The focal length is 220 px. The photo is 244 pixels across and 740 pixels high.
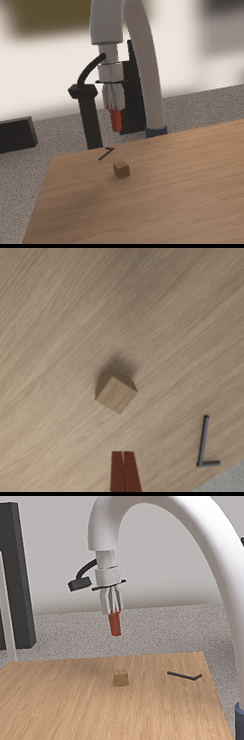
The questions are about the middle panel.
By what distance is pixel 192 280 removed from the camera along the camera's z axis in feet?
0.76

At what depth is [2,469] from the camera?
0.28 metres

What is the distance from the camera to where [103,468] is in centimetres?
30.1

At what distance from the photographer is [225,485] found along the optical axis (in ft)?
4.64

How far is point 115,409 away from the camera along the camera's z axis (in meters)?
0.23

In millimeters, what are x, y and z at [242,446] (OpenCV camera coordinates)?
(172, 111, 313)

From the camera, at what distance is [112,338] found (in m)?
0.24

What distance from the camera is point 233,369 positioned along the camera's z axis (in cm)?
27.0

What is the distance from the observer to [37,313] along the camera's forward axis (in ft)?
0.73

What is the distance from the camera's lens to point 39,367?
242 mm
